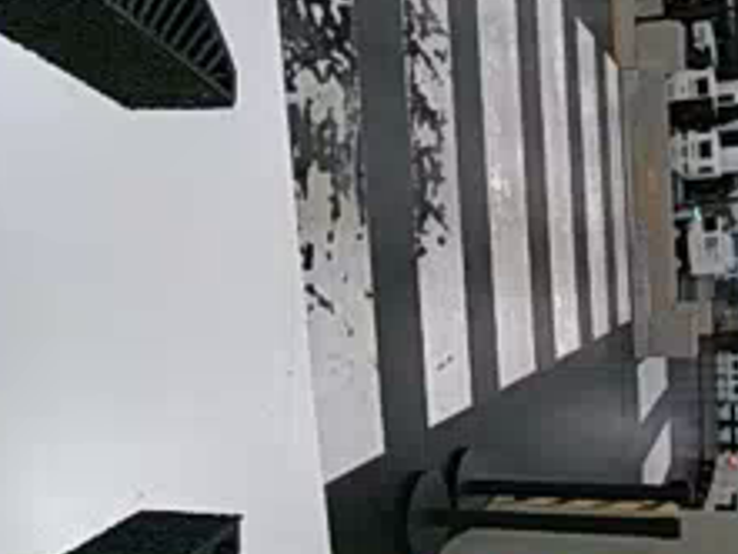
From this vantage point, how far off is the surface at column 352, row 5 (m)? Reply in plain English. -> The depth of the surface at column 352, row 5 is 2.3 meters.
How far from the camera would you say the surface at column 335, row 468 is (m)? Reply in plain English. -> In camera coordinates, the surface at column 335, row 468 has a depth of 2.1 meters.
From where the camera sits, does the surface at column 499, row 215 lie nearer than the surface at column 181, row 335? Write 1 for yes and 0 for no. -> 0
The surface at column 539, row 355 or the surface at column 412, row 302: which one is farther away from the camera? Reply in plain English. -> Comparing the surface at column 412, row 302 and the surface at column 539, row 355, the more distant object is the surface at column 539, row 355.
distance from camera to the surface at column 489, row 88 (m)? Reply in plain English. -> The camera sees the surface at column 489, row 88 at a depth of 3.4 meters.
I'd like to know the distance between the surface at column 352, row 5 and the surface at column 539, row 355. Measure in m. Reply in plain English. -> The vector from the surface at column 352, row 5 to the surface at column 539, row 355 has a length of 2.2 meters.
The surface at column 412, row 302 is how far from the surface at column 335, row 468 (m)? Reply in plain English. -> Between the surface at column 335, row 468 and the surface at column 412, row 302, the distance is 0.7 meters.
